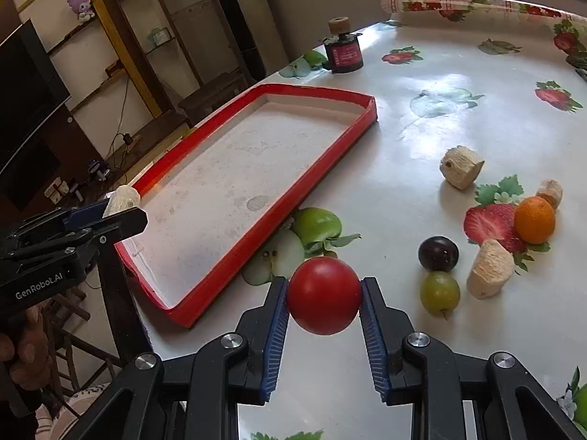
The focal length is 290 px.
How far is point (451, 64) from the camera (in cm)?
38.7
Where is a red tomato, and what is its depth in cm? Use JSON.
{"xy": [323, 297], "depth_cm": 10.0}
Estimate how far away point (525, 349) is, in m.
0.135
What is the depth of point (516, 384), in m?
0.051
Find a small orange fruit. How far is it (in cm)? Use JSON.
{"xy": [533, 216], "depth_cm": 16.7}
